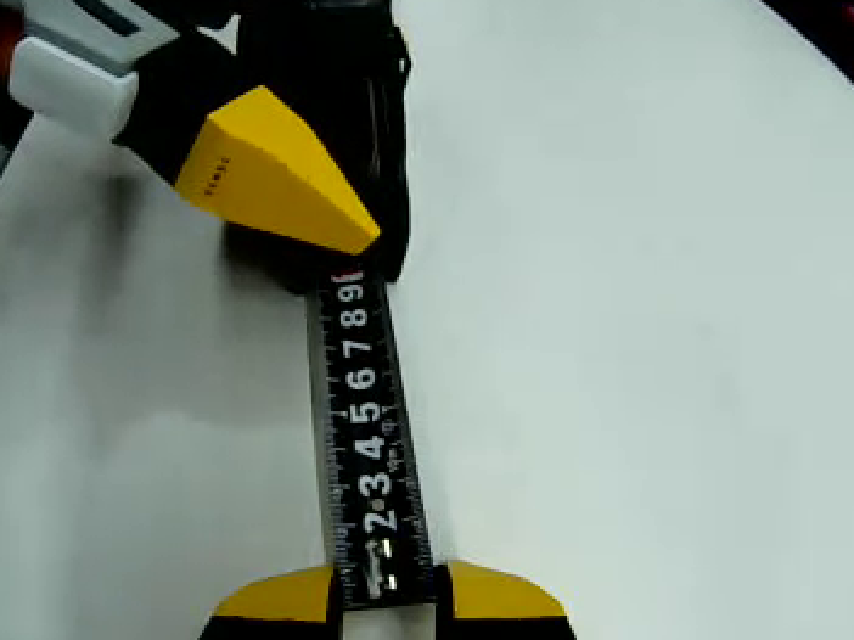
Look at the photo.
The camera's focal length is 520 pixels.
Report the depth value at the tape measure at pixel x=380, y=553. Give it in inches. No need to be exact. 4
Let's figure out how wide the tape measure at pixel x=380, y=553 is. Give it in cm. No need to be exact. 2
